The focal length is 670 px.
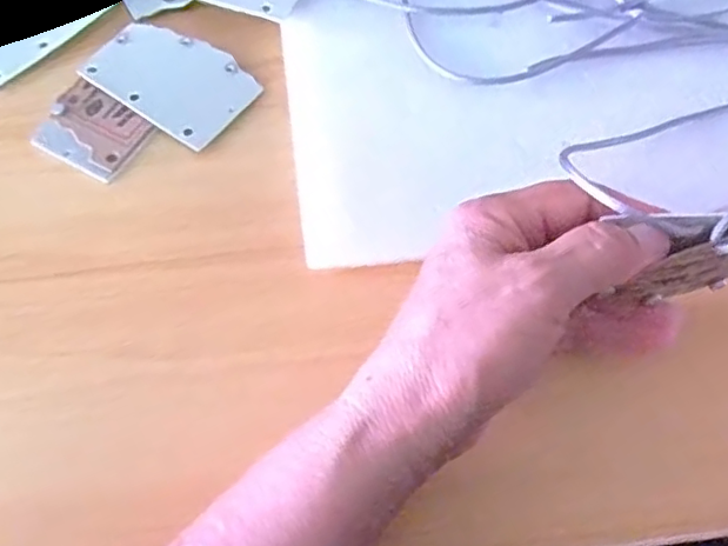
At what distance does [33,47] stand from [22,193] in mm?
91

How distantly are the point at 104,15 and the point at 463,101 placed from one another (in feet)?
0.694

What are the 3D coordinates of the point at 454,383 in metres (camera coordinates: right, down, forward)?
(0.028, 0.034, 0.207)

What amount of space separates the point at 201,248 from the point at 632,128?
213 millimetres

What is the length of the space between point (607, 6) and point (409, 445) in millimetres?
264

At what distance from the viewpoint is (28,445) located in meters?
0.283

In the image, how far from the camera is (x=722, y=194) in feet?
1.009

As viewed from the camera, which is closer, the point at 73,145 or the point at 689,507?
the point at 689,507

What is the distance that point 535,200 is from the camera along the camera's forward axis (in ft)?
0.781

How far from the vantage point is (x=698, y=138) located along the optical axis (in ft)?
1.020

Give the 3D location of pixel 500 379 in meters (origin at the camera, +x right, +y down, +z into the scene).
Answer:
(0.043, 0.033, 0.208)

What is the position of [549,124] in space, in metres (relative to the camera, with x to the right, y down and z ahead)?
(0.091, -0.073, 0.325)

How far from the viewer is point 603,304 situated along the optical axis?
0.269m

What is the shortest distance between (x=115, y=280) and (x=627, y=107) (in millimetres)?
259

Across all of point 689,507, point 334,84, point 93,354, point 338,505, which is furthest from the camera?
point 334,84

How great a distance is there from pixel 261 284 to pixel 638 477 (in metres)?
0.181

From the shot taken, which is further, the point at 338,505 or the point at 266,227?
the point at 266,227

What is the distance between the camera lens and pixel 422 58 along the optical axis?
341mm

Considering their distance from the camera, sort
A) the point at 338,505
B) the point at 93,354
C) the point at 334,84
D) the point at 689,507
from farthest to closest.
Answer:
the point at 334,84
the point at 93,354
the point at 689,507
the point at 338,505

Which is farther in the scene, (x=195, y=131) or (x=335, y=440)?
(x=195, y=131)

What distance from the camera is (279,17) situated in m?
0.356

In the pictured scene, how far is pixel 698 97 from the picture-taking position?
1.043 feet

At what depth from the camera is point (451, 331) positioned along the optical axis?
0.211 m
